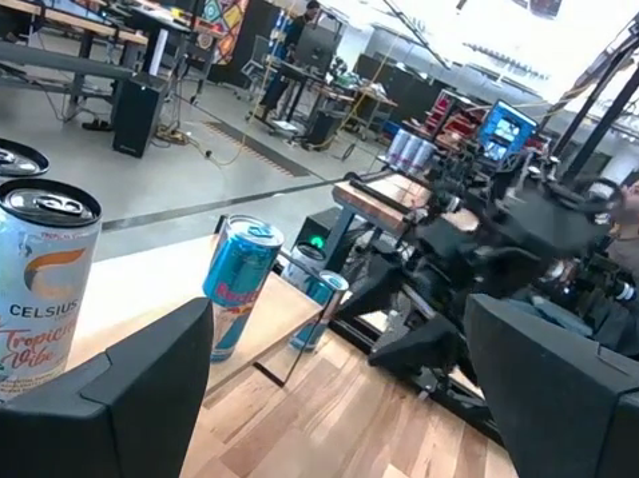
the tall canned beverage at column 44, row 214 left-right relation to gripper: left
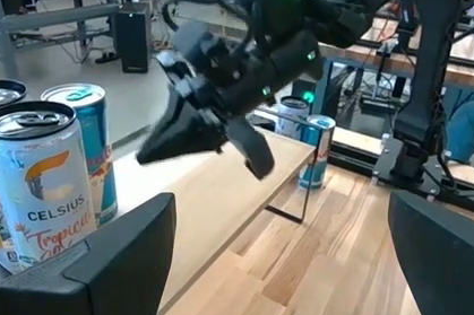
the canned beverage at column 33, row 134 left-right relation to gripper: left
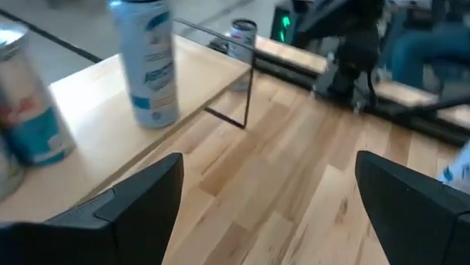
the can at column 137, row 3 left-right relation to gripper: left
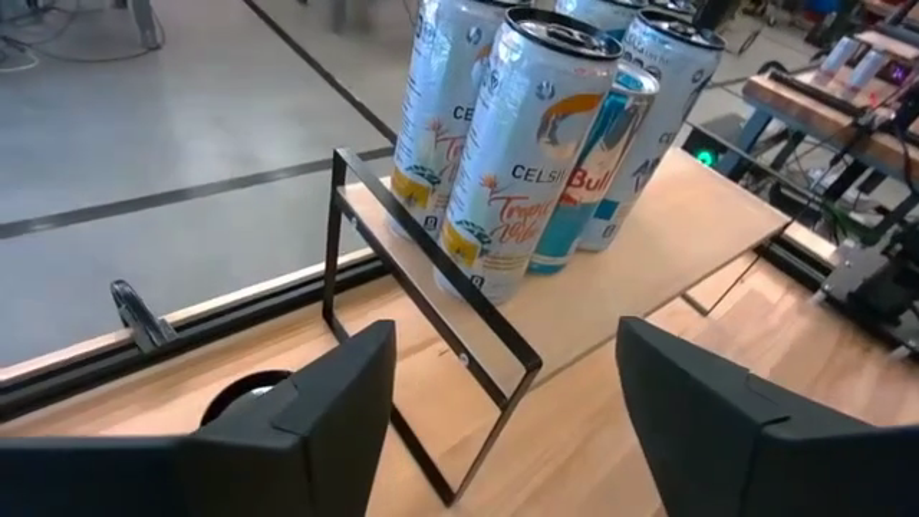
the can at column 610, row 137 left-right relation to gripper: right
